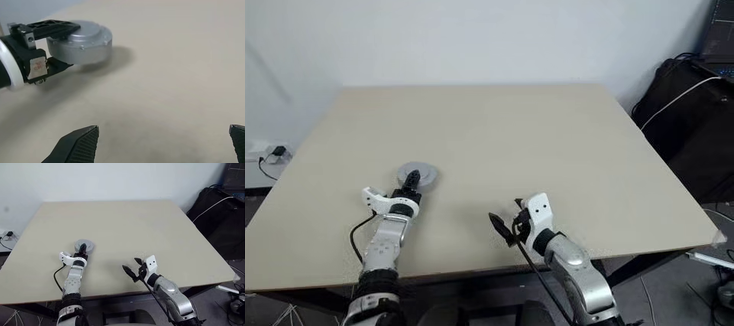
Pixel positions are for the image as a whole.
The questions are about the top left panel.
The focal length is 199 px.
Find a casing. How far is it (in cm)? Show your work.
Pixel: (79, 39)
Edge pixels: (46, 42), (111, 42)
Size in the image = 111 - 46 = 65 px
Actual size ≈ 8.2 cm
Distance = focal length * actual size / size in the image = 199 * 8.2 / 65 = 25.1 cm
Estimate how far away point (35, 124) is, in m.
0.243
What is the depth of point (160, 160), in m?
0.175
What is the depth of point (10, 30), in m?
0.213
